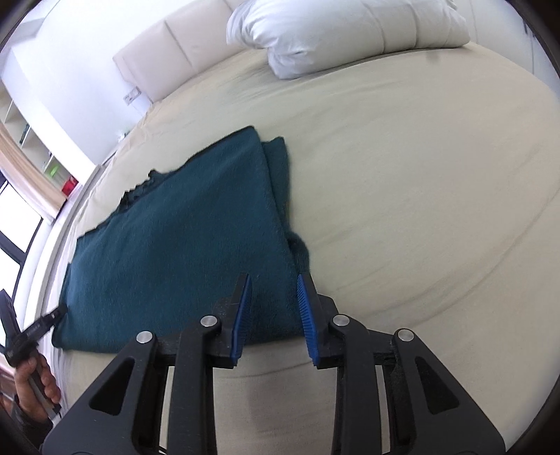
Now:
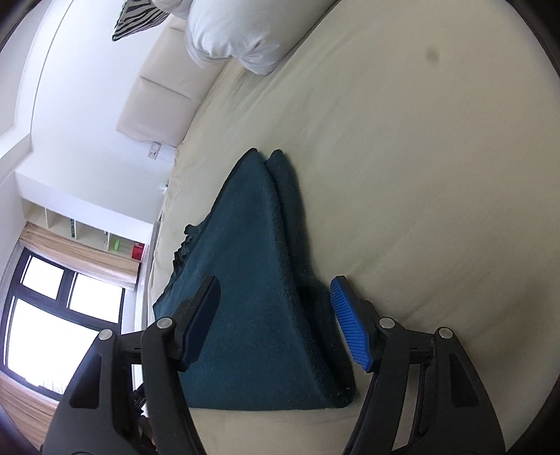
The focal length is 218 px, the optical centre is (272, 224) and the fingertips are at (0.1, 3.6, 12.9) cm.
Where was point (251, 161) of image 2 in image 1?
[248, 136]
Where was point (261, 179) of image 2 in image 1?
[255, 153]
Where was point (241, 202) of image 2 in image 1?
[226, 164]
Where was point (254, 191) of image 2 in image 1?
[244, 160]
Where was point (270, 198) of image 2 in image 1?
[263, 169]
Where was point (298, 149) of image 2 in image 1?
[298, 144]
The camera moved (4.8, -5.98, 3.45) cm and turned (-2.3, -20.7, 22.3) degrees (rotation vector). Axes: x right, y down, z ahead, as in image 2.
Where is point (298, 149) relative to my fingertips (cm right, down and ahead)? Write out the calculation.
In image 1: (298, 144)
Lens distortion: small
Corrected for the turn = (298, 144) rotated by (2.3, 20.7, -22.3) degrees = (345, 106)
Disparity in x = 345 - 298 = 47 px
Pixels from centre = 345 - 272 = 73 px
Depth = (focal length * move right - pixels from centre * move ahead) / disparity = (218 * 4.8 - 73 * 3.45) / 47 = (1046.4 - 251.85) / 47 = 794.55 / 47 = 16.9 cm
Right of the camera ≈ 2.1 cm
Down from the camera ≈ -6.2 cm
From the fingertips = (right, down, depth) - fingertips = (2.1, -6.2, 16.9) - (0.1, 3.6, 12.9) = (2.0, -9.8, 4.0) cm
If I closed now, would that point be between the fingertips? no
